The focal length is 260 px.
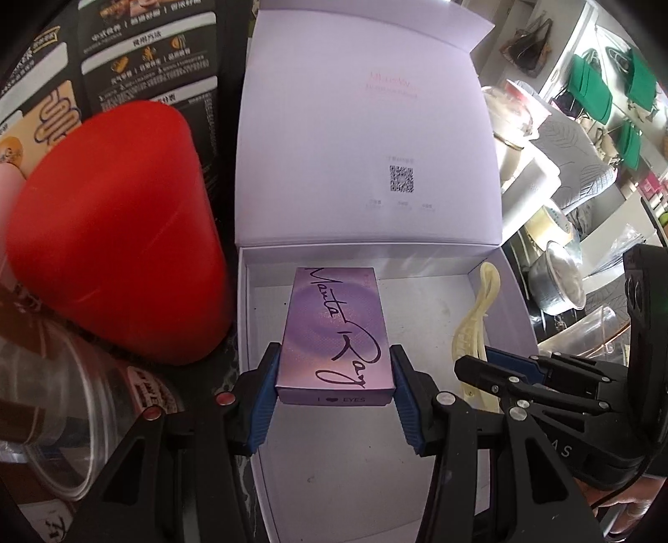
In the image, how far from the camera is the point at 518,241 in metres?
0.306

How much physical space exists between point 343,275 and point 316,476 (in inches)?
5.64

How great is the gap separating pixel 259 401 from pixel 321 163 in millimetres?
141

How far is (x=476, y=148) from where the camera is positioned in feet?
0.585

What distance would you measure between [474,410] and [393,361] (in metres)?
0.045

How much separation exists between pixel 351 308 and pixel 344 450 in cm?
10.9

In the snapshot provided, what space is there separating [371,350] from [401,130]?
15.6cm

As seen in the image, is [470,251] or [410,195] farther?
[470,251]

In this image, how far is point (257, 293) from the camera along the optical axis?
0.647ft

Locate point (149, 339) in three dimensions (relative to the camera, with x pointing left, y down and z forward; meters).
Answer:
(0.092, 0.029, 0.103)

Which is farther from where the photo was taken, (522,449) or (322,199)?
(322,199)

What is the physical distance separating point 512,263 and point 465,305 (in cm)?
12.9

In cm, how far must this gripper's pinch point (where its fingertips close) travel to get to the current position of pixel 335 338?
1.6

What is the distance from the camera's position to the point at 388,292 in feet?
0.722

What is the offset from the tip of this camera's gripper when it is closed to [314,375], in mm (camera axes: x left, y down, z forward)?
(7, 4, -29)

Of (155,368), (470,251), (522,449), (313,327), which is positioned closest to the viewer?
(522,449)

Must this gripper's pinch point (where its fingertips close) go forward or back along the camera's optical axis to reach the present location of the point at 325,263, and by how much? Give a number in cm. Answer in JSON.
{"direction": "forward", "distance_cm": 5.3}

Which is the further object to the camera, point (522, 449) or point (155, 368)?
point (155, 368)

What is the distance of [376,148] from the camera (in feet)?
0.525

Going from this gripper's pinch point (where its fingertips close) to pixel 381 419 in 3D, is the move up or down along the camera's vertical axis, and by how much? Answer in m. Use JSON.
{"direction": "down", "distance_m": 0.068}

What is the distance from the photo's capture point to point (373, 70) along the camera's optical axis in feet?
0.494

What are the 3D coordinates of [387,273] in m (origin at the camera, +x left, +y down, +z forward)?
(-0.047, -0.008, 0.215)

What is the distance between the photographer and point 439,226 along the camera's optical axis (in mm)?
180

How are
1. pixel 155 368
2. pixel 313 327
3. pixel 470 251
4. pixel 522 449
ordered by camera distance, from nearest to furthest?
pixel 522 449, pixel 313 327, pixel 155 368, pixel 470 251

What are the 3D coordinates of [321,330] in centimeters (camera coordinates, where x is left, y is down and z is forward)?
(0.5, 2.3, 12.1)

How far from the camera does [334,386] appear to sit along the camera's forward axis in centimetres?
9.8

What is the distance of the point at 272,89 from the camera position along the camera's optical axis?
13.8cm
